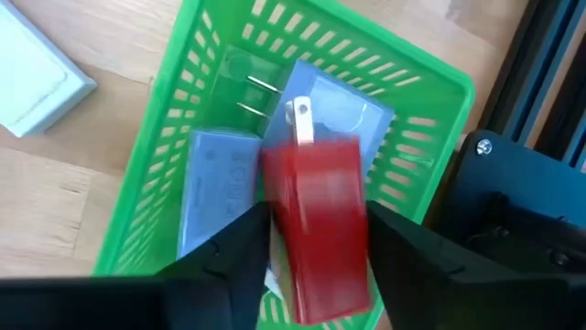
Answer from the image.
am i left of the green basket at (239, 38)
no
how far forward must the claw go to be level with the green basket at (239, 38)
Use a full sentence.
Along where the gripper points, the separation between its tips and the green basket at (239, 38) is 5.2 cm.
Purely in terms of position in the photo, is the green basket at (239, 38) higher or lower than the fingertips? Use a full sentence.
In the photo, the green basket at (239, 38) appears higher than the fingertips.
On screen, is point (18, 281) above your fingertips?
No.
